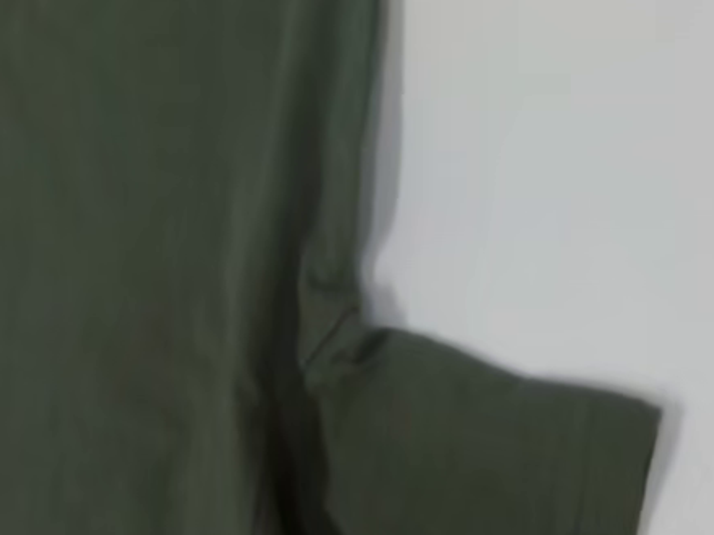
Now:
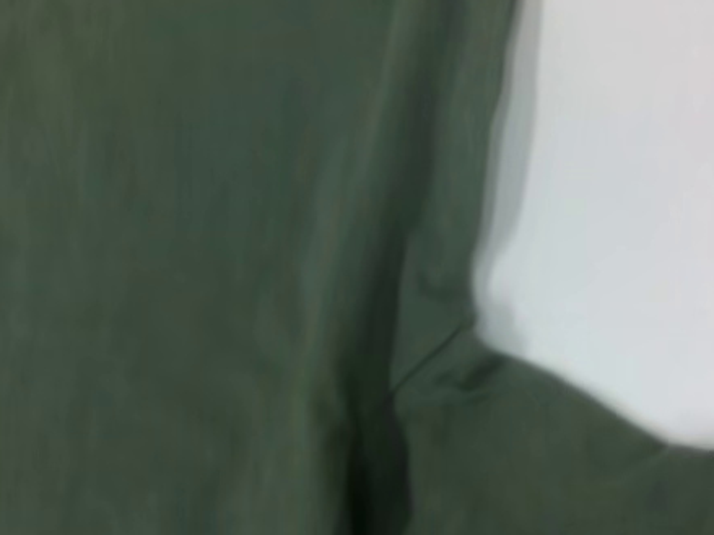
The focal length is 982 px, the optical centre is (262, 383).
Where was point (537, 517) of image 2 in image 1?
[420, 463]
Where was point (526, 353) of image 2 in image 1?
[405, 323]
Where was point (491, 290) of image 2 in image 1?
[376, 276]
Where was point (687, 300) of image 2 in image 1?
[528, 267]
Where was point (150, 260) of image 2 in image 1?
[100, 280]
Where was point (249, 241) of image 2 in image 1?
[179, 255]
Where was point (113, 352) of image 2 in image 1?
[76, 363]
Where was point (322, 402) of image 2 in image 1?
[245, 387]
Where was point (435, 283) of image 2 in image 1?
[327, 276]
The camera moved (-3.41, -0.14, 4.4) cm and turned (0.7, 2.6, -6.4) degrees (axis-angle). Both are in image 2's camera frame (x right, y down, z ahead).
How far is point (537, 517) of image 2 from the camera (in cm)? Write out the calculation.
In image 1: (420, 463)
Lens distortion: small
Corrected for the turn = (420, 463) rotated by (-0.7, -2.6, 6.4) degrees = (364, 489)
Disparity in x = 364 − 537 = -173 px
Pixels from centre = 364 − 262 = 102 px
Depth = (focal length × move right − pixels from centre × move ahead) ÷ disparity = (982 × (-3.41) − 102 × 4.4) ÷ (-173) = (-3348.62 − 448.8) ÷ (-173) = -3797.42 ÷ (-173) = 22.0 cm
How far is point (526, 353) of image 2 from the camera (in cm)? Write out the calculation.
In image 1: (405, 323)
Lens distortion: small
Corrected for the turn = (405, 323) rotated by (-0.7, -2.6, 6.4) degrees = (365, 349)
Disparity in x = 365 − 526 = -161 px
Pixels from centre = 365 − 262 = 103 px
Depth = (focal length × move right − pixels from centre × move ahead) ÷ disparity = (982 × (-3.41) − 103 × 4.4) ÷ (-161) = (-3348.62 − 453.2) ÷ (-161) = -3801.82 ÷ (-161) = 23.6 cm
